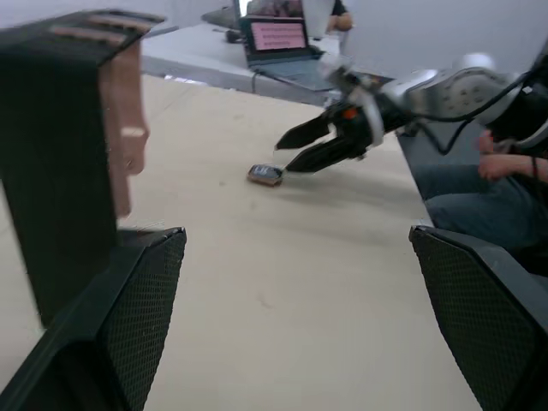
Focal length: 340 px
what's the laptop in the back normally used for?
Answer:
it's normally used for computer work like typing, browsing or running programs.
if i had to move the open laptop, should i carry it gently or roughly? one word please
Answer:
gently
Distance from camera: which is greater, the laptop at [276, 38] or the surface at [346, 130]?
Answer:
The laptop at [276, 38].
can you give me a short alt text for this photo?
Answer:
a robot arm with a black gripper reaches toward a small dark object on a pale table.
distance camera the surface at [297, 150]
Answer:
About 49.3 centimeters.
